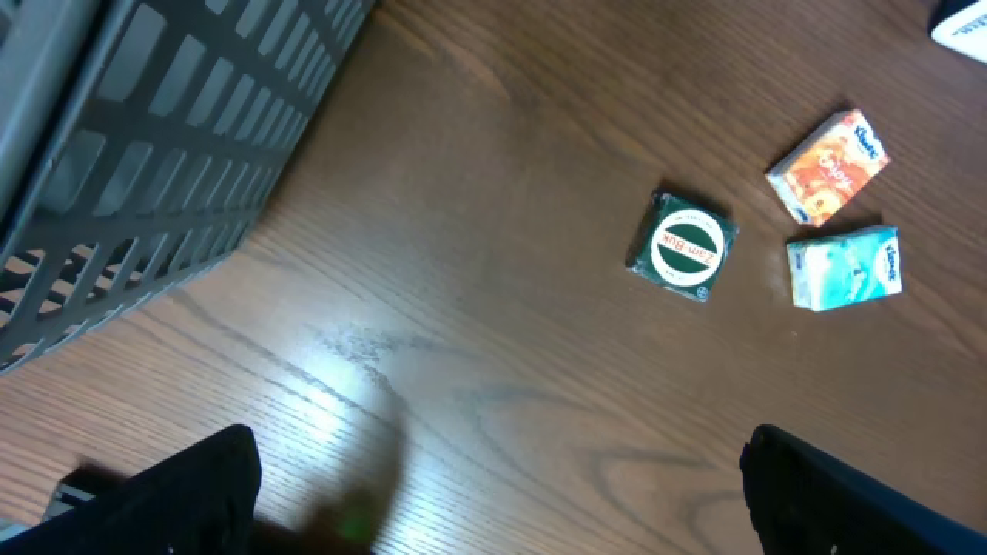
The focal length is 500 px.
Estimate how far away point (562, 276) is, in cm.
38.4
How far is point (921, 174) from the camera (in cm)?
39.9
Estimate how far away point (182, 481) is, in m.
0.073
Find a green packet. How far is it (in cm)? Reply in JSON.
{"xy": [687, 241], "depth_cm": 36.2}
